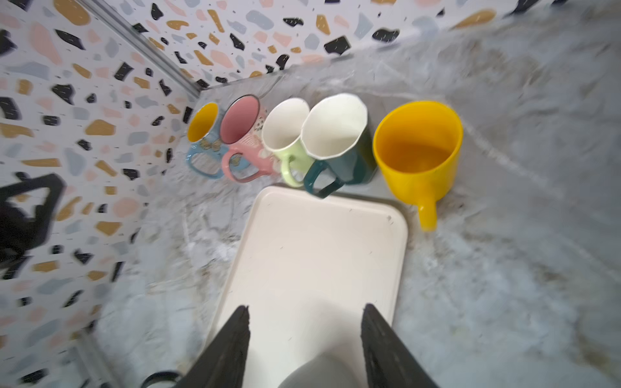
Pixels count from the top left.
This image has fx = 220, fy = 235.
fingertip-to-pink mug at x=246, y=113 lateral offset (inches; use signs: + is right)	-3.8
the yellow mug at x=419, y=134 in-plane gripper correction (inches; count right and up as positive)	(+5.5, +1.1)
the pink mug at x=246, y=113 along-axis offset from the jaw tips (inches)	13.2
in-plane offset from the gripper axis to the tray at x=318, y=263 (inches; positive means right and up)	(+0.8, -5.8)
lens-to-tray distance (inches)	12.7
